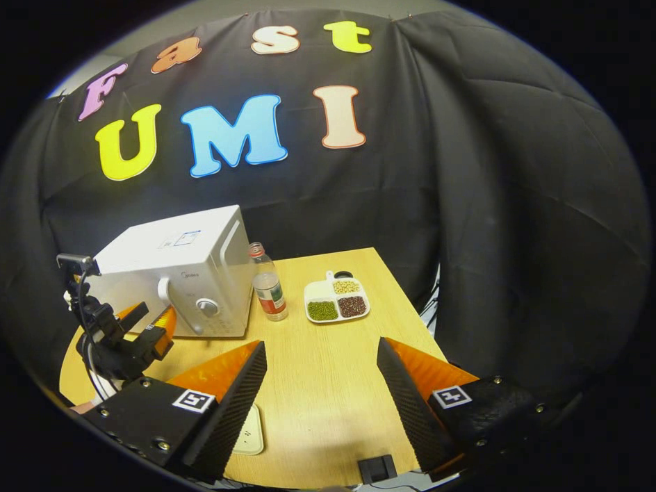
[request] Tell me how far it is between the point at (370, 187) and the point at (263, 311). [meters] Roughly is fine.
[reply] It comes to 0.62 m.
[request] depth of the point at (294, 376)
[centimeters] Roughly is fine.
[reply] I'd estimate 37 cm.
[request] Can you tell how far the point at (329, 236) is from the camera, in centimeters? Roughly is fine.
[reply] Looks like 88 cm.
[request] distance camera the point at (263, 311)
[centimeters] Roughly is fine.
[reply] Somewhere near 56 cm.
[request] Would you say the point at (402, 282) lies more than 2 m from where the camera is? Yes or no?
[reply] No.
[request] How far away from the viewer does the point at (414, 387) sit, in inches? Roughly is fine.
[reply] 3 in.
